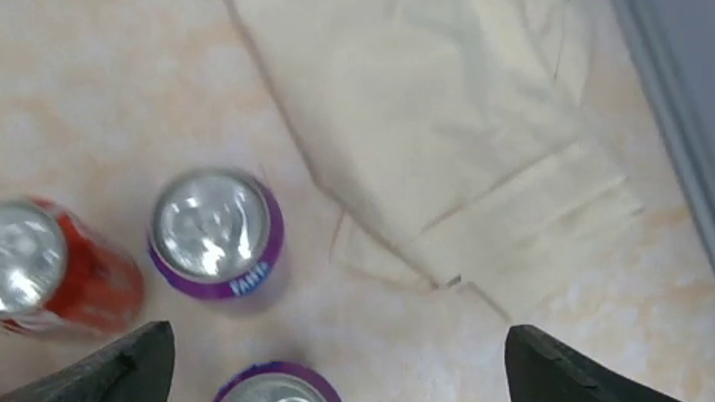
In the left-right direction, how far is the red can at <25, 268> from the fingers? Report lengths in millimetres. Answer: 142 to the left
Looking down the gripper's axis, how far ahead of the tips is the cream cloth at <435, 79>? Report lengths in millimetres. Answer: 242
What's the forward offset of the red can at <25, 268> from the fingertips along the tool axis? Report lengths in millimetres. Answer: 86
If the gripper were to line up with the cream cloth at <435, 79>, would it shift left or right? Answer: right
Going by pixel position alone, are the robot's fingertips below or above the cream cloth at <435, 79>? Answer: below
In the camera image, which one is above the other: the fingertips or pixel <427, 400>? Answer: the fingertips
